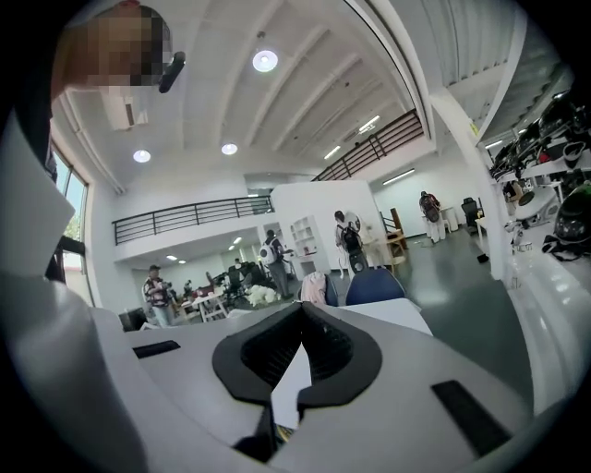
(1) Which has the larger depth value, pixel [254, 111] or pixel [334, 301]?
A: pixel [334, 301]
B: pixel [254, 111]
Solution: B
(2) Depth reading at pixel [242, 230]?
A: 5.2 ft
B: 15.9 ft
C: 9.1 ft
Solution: B
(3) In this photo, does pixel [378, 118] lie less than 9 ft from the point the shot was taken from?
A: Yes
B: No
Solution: B
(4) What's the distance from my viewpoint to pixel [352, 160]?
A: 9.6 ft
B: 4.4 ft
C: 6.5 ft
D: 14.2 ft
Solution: D
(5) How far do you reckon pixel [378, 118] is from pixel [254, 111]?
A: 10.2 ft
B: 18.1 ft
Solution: B
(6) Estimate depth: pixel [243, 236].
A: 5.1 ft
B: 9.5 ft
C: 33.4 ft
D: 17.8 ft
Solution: D
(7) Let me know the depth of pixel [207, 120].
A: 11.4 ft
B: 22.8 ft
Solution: A
